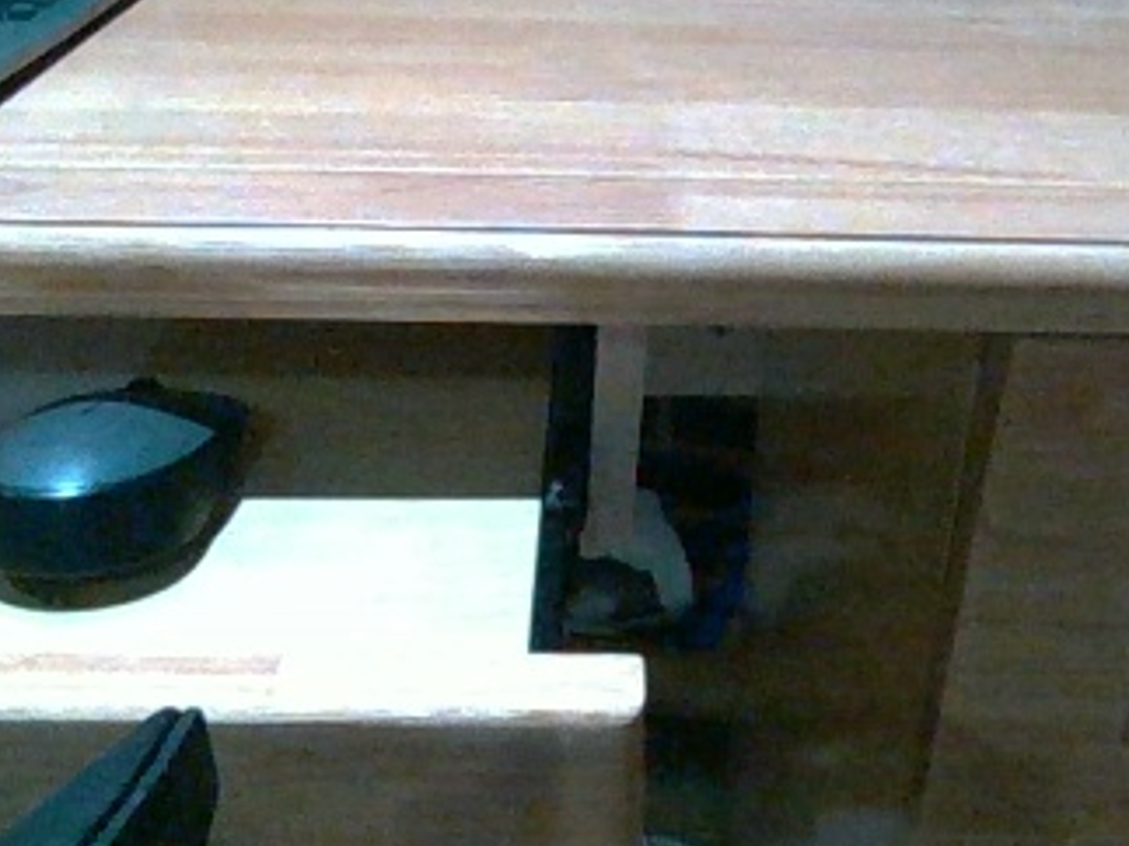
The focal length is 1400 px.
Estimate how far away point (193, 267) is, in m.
0.338
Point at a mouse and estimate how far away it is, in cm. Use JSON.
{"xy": [106, 491], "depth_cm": 33.5}
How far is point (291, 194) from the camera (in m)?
0.363
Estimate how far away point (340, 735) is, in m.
0.278
